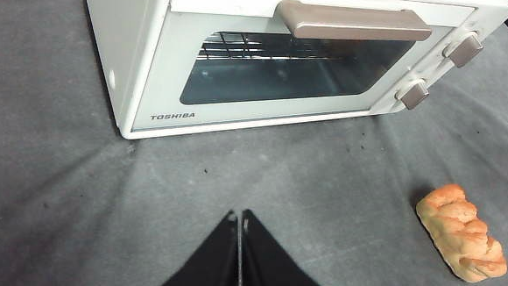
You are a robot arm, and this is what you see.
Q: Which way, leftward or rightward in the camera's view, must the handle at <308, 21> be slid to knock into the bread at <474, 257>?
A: Rightward.
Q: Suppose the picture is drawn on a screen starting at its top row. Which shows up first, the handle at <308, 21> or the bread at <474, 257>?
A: The handle.
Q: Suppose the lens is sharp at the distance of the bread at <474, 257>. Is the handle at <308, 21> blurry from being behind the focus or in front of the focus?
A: In front of the focus.
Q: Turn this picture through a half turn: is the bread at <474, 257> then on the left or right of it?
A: Left.
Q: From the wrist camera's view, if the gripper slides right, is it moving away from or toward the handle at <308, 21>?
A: Toward.
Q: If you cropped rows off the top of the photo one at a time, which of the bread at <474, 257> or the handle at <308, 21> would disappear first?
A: The handle.
